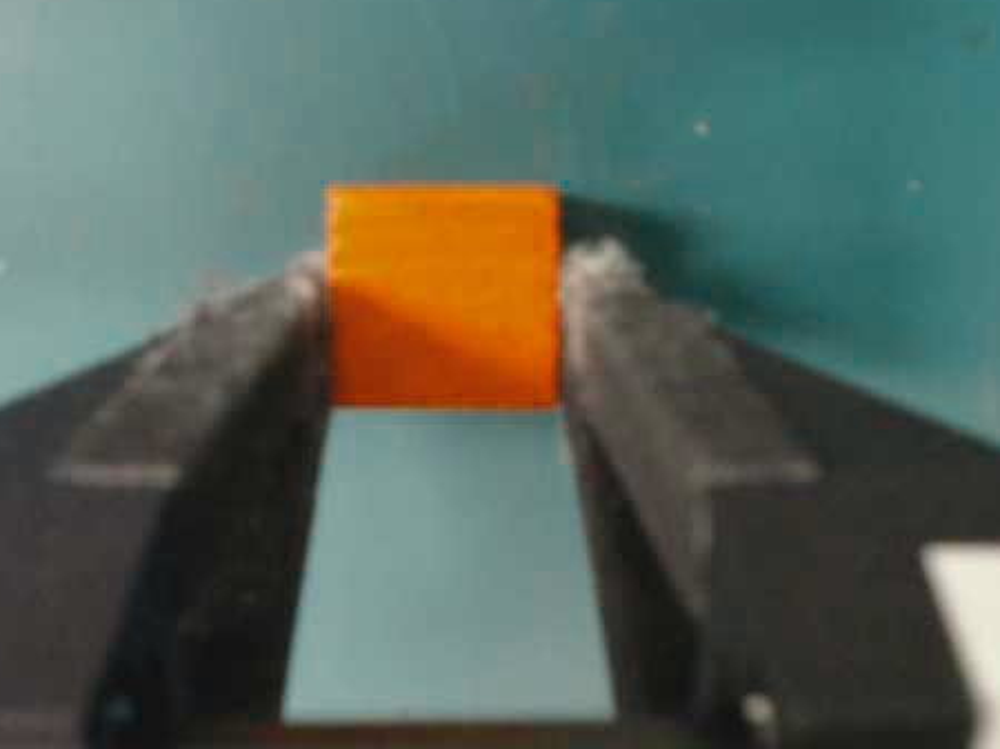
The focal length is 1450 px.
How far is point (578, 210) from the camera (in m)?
0.177
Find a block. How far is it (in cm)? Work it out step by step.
Location: (443, 294)
Opposite edges: (443, 187), (443, 410)
Size in the image = 410 - 187 = 223 px
Actual size ≈ 2.4 cm
Distance = focal length · actual size / size in the image = 1450 · 2.4 / 223 = 15.6 cm
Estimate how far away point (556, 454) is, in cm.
17.9
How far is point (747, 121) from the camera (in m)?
0.175
